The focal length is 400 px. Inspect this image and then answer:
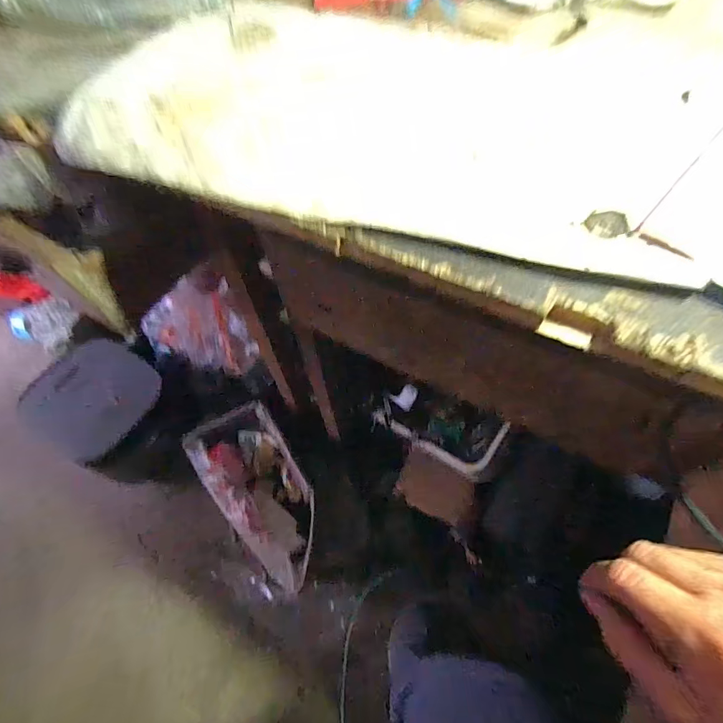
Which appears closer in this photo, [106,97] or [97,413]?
[106,97]

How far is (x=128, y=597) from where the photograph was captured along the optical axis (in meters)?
0.94

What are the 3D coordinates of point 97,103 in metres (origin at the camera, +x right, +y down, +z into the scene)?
(-0.250, -0.245, 0.378)

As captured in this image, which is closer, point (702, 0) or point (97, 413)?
point (702, 0)

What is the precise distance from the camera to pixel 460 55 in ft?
1.31

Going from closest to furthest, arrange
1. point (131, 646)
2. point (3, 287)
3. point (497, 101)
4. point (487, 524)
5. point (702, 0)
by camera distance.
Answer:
point (497, 101) → point (702, 0) → point (487, 524) → point (131, 646) → point (3, 287)

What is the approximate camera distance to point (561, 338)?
0.808 ft

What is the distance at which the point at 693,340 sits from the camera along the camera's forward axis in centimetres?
21.9

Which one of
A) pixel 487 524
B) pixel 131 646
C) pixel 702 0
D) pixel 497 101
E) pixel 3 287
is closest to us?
pixel 497 101

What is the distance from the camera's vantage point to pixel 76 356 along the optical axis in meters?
0.97

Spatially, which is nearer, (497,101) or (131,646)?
(497,101)

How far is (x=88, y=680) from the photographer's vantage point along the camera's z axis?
2.892 ft

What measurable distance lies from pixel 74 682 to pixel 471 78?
4.324ft

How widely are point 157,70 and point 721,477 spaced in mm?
763

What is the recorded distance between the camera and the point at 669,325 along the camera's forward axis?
0.23 metres

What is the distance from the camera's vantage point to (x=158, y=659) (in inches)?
34.88

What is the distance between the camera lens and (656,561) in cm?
22.3

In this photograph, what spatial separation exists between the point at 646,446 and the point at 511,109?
463 mm

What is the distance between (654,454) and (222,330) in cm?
88.3

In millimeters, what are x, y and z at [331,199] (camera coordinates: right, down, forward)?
(-22, -122, 300)

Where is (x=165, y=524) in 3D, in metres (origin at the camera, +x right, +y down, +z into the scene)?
(-0.483, 0.402, 0.983)

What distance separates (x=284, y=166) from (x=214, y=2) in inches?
13.32

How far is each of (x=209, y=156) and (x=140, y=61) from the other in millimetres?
197
